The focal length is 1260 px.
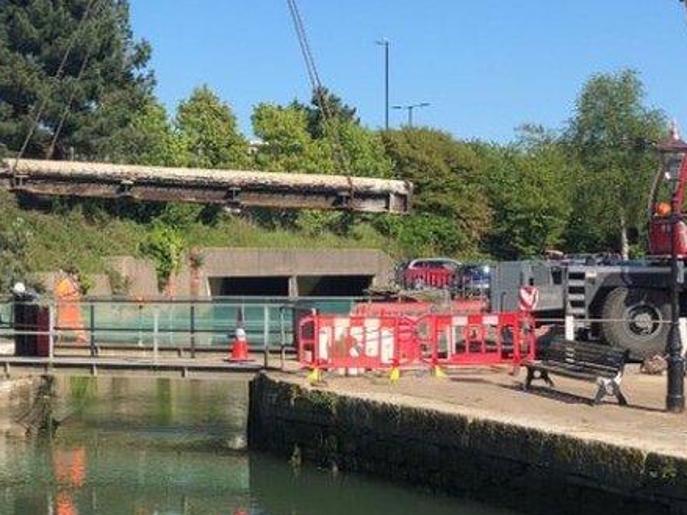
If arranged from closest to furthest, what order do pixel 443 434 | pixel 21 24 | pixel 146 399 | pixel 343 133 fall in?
pixel 443 434 → pixel 146 399 → pixel 21 24 → pixel 343 133

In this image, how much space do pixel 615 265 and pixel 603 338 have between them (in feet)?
4.19

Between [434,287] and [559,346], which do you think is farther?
[434,287]

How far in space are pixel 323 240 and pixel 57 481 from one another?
31.9 m

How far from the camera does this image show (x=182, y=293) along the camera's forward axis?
133 ft

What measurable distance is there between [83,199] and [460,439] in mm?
28197

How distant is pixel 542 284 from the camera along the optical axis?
22532mm

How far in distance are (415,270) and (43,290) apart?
43.7ft

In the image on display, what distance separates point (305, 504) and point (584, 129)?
54581 millimetres

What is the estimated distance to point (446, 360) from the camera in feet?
63.5

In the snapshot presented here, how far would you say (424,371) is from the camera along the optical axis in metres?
19.1

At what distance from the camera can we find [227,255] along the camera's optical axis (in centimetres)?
4242

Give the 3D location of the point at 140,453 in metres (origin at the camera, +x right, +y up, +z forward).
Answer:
(-3.05, -2.94, 18.72)

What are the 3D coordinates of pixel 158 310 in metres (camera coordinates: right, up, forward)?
(-3.03, -0.87, 20.52)

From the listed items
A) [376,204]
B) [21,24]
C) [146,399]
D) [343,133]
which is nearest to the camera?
[146,399]

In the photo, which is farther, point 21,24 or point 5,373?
point 21,24

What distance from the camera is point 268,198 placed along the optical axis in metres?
34.9

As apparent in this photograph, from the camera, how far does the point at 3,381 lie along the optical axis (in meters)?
23.0

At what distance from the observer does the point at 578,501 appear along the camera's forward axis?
13.3 metres

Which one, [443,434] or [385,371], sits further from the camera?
[385,371]

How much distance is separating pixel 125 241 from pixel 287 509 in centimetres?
2652

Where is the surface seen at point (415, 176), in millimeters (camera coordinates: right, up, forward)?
(3338, 3808, 59281)

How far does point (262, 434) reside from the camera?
719 inches
